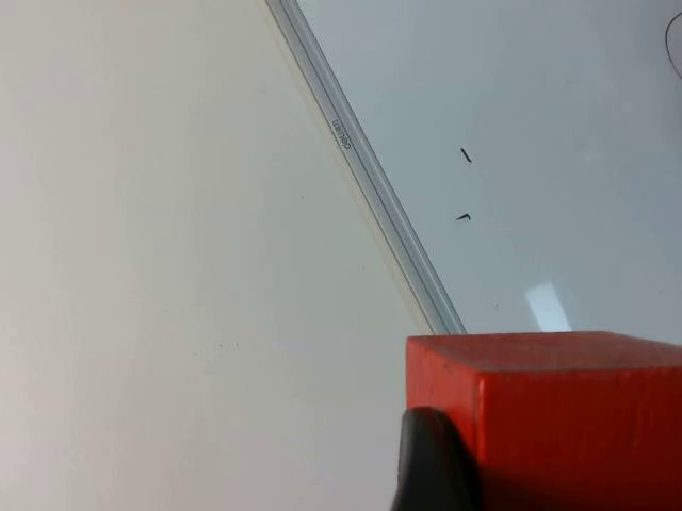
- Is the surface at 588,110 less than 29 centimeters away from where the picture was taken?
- No.
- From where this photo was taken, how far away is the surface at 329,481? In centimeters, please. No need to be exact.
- Approx. 37 centimeters.
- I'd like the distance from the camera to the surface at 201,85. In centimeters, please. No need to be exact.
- Approx. 44 centimeters.
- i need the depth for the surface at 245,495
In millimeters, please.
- Approx. 368 millimeters.
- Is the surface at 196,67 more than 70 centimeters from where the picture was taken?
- No.
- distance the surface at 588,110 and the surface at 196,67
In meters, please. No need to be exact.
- Approx. 0.27 meters.
